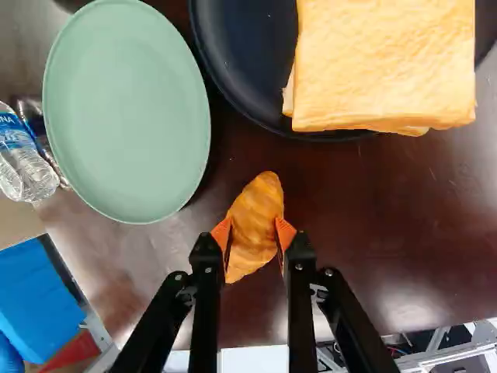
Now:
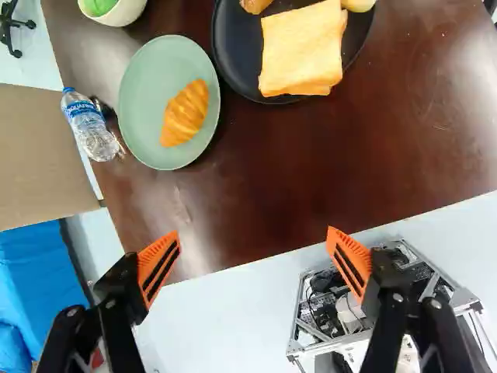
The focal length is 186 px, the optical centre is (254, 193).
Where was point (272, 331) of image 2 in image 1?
hidden
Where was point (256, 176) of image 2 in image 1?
hidden
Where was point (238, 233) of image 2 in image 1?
[244, 310]
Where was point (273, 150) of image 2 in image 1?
[301, 208]
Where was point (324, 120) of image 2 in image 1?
[395, 171]
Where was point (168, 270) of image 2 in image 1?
moved
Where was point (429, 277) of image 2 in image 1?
hidden
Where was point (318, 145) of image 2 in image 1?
[378, 210]
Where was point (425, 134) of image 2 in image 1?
out of view
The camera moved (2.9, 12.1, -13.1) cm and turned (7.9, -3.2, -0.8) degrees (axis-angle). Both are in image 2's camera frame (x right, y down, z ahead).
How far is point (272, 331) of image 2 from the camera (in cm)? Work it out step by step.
Match in image 1: hidden, so can't triangulate
Estimated depth ≈ 119.6 cm
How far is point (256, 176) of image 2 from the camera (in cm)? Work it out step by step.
Match in image 1: hidden, so can't triangulate
Estimated depth ≈ 34.3 cm
